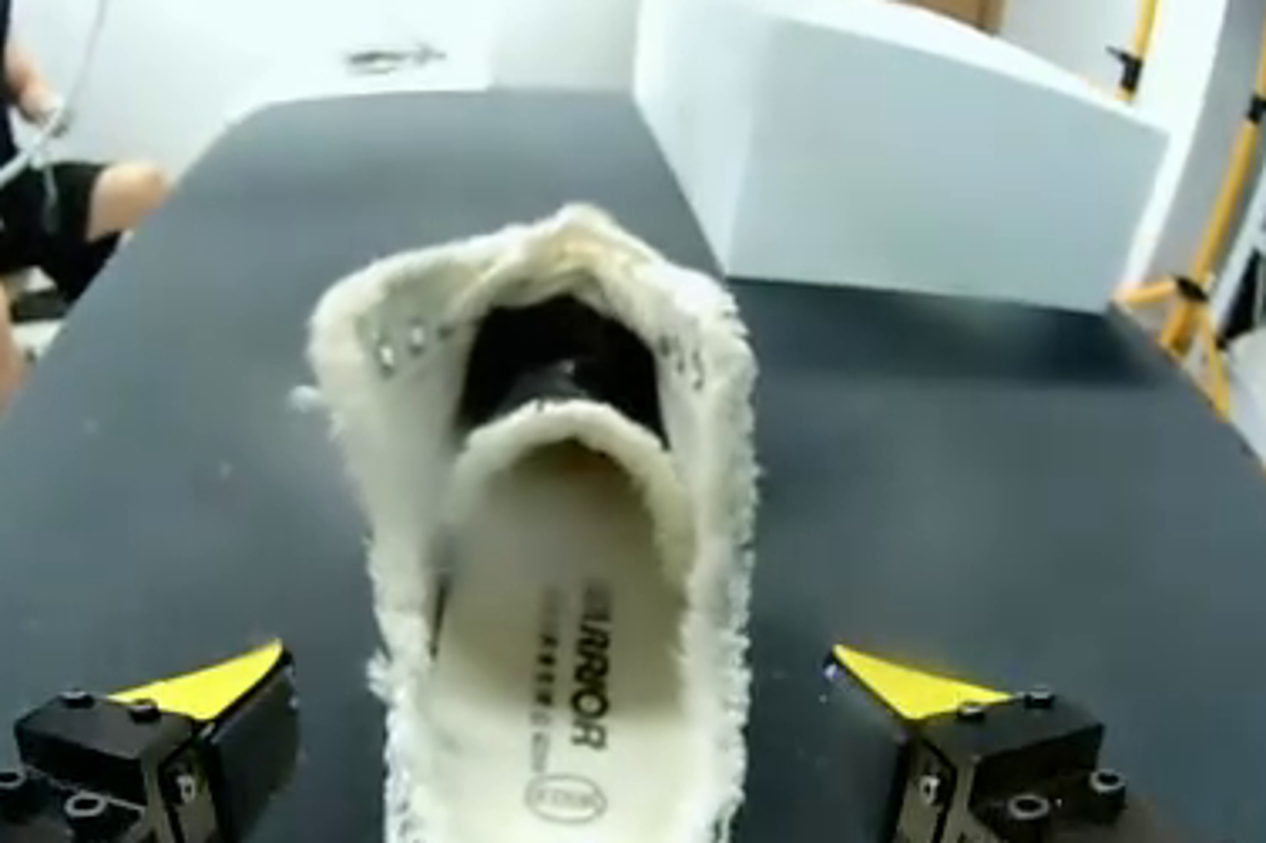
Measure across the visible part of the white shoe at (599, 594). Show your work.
Actual span ≈ 7.2 cm
Endpoints: (379, 629), (747, 572)
Span in pixels = √((747 − 379)² + (629 − 572)²) = 372 px
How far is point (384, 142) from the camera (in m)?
0.525
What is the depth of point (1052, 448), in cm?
27.5
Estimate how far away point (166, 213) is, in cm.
42.1
